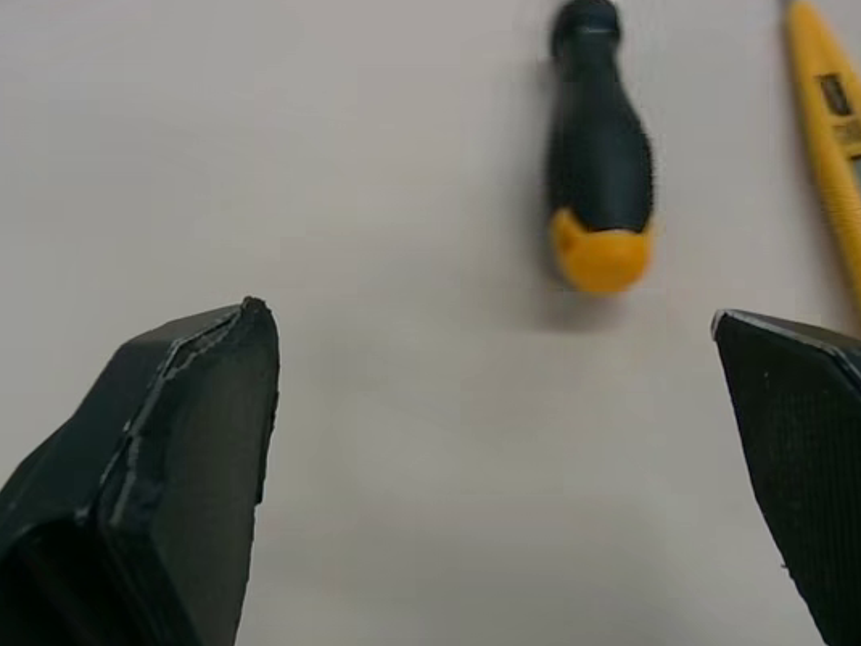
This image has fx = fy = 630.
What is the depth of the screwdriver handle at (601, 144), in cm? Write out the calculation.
True span ≈ 2.7 cm
Opposite edges: (547, 144), (650, 144)
Span in pixels = 650 - 547 = 103 px
Distance from the camera = focal length × true span / span in pixels = 630 × 2.7 / 103 = 16.5 cm
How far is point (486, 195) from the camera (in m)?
0.175
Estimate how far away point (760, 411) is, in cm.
8.4
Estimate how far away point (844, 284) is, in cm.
15.1
